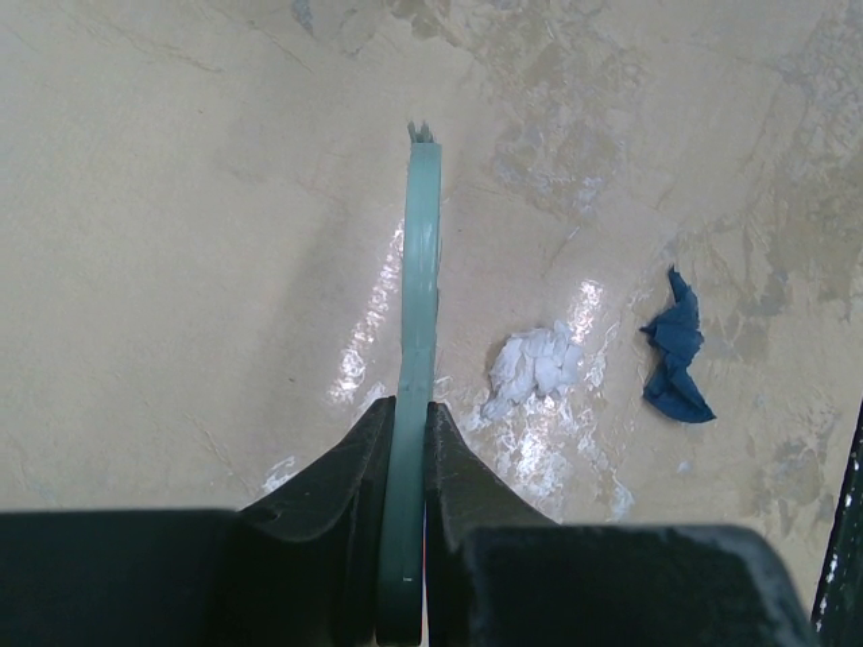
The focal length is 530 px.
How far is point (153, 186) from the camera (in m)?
0.331
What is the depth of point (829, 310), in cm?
36.2
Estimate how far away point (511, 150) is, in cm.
35.6
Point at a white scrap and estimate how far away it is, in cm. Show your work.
Position in the image: (537, 360)
Edges: (491, 382), (580, 349)
Span in pixels = sqrt((580 - 491)**2 + (382 - 349)**2) = 95 px
Physical span ~ 5.7 cm
Depth = focal length * physical span / span in pixels = 530 * 5.7 / 95 = 31.8 cm
